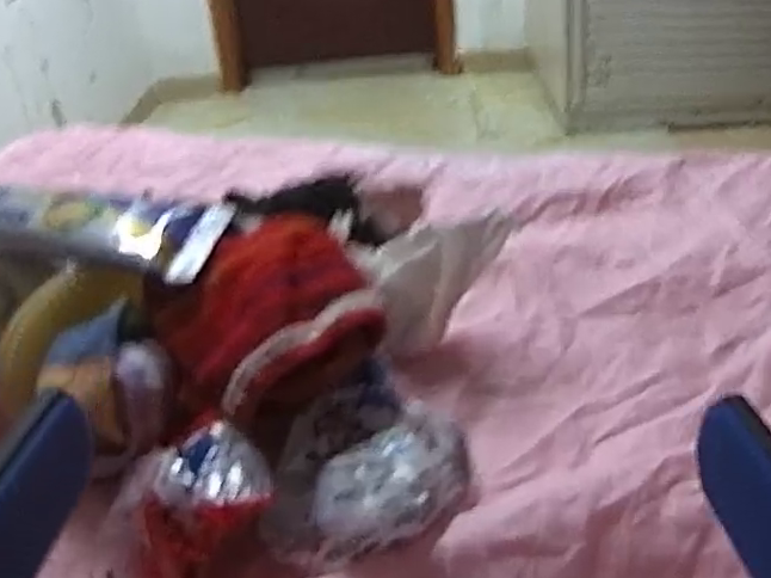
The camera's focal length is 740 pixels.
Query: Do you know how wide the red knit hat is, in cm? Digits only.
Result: 7
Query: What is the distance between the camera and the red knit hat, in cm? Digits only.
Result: 23
